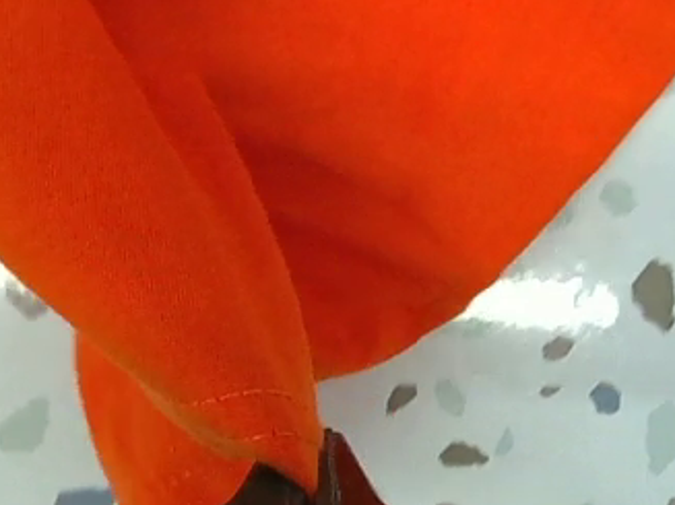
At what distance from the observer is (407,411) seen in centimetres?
22.0

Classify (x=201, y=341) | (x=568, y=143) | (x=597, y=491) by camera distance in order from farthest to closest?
(x=597, y=491) > (x=568, y=143) > (x=201, y=341)

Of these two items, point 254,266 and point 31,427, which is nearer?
point 254,266

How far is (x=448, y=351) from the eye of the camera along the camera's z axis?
0.711 ft

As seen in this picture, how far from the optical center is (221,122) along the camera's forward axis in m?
0.201

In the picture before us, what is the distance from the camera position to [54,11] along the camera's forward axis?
0.627ft

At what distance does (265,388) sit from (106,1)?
0.106m

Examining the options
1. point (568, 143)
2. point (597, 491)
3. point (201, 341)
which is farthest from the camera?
point (597, 491)

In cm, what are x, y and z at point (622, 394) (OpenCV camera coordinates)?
(7.8, 3.9, 22.0)

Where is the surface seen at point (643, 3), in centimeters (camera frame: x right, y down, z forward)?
(7.1, -5.7, 19.7)

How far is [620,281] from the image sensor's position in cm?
21.3

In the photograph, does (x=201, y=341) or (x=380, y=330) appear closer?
(x=201, y=341)

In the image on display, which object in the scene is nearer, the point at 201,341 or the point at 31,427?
the point at 201,341

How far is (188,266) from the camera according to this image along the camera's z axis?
0.157 metres

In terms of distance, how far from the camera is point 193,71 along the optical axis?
201 millimetres

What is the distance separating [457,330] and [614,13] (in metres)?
0.085

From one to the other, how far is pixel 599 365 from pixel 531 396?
20 millimetres

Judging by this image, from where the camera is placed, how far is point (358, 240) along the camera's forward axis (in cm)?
20.5

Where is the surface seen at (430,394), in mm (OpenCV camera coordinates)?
(25, 39, 219)

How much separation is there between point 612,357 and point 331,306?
78mm

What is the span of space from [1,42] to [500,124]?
0.118m

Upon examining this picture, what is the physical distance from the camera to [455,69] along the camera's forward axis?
199 mm

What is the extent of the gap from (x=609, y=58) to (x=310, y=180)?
0.077 metres
